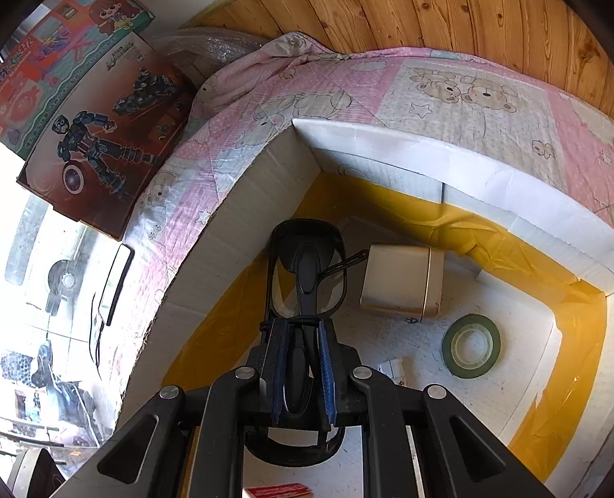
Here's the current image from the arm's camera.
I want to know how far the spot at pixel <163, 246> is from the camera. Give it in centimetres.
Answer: 35.6 cm
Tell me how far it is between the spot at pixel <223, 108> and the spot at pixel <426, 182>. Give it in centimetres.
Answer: 49.3 cm
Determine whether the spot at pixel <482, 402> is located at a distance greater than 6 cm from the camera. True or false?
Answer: true
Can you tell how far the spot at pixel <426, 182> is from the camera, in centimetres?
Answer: 11.1 cm
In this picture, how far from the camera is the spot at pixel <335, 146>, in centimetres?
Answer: 13.1 cm
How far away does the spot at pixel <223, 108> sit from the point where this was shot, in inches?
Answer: 17.6 in
